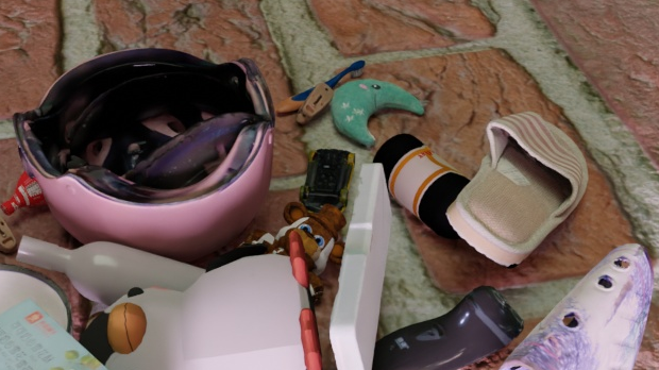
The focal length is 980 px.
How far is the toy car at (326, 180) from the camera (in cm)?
97.8
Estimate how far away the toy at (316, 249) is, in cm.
88.1
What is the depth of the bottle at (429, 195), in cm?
92.6
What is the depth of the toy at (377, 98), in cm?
107.5
